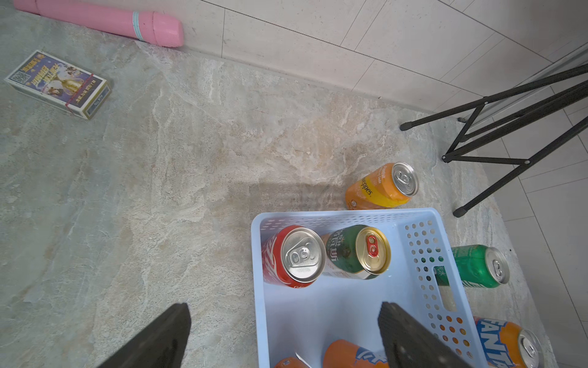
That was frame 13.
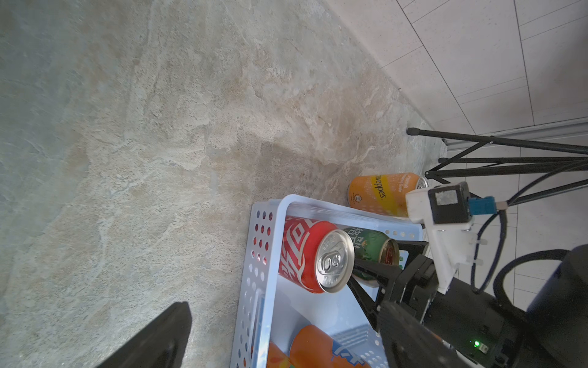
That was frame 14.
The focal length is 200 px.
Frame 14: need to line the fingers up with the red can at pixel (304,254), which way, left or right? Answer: Right.
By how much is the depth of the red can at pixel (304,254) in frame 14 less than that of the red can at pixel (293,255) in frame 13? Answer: 0.038 meters.
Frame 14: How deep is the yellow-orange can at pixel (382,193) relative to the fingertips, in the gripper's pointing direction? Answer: 0.221 meters.
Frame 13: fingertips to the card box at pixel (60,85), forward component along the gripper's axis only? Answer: 0.241 meters.
